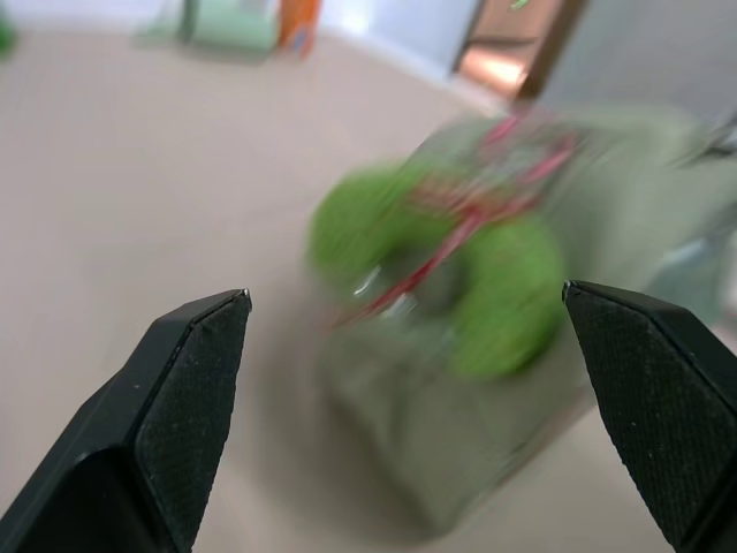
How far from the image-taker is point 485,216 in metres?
0.145

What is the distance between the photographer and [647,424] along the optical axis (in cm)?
7.3

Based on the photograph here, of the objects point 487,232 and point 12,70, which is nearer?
point 487,232

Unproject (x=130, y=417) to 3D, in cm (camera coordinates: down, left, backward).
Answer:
(1.8, 3.1, -5.9)

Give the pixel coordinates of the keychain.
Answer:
(462, 260)

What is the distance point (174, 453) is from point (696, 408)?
74mm

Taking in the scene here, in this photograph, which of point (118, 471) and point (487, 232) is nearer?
point (118, 471)

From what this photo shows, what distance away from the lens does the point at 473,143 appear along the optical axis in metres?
0.170

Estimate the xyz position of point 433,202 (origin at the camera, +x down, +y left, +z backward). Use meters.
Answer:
(-0.025, -0.021, -0.151)

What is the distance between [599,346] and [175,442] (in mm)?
79

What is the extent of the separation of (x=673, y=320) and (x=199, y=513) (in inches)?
3.27

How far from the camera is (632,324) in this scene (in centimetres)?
7.9

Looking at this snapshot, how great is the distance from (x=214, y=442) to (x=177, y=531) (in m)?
0.016

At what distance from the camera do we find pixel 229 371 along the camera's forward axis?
8.9 cm

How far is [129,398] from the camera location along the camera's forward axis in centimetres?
6.2

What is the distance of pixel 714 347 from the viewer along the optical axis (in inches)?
2.66

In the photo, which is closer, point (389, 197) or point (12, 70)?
point (389, 197)

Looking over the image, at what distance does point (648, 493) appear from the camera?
72 millimetres
